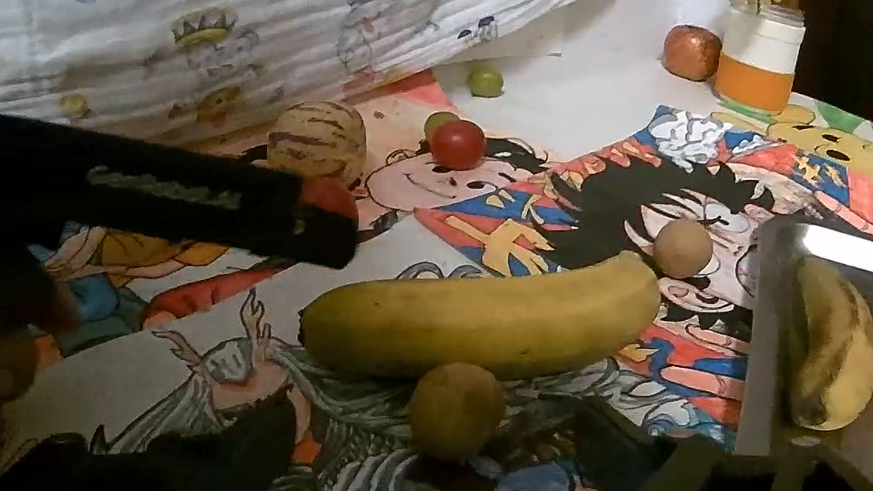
Pushing the small brown ball near <685, 245> away from the yellow banana near <540, 325>: left or right, camera view?
Options: right | left
right
Subtracting the camera distance of the small brown-green round fruit near <458, 398> from that of the small brown ball near <685, 245>, is the result positive or negative?
Options: negative | positive
positive
If I drag the yellow banana near <540, 325> straight away from the small brown ball near <685, 245>, which way does it move in the image, right or left?
Options: left | right
left
If you ran a tape measure from the lens to each object, which of the small brown ball near <685, 245> or the small brown-green round fruit near <458, 398> would give the smaller reading?
Options: the small brown-green round fruit | the small brown ball
the small brown-green round fruit
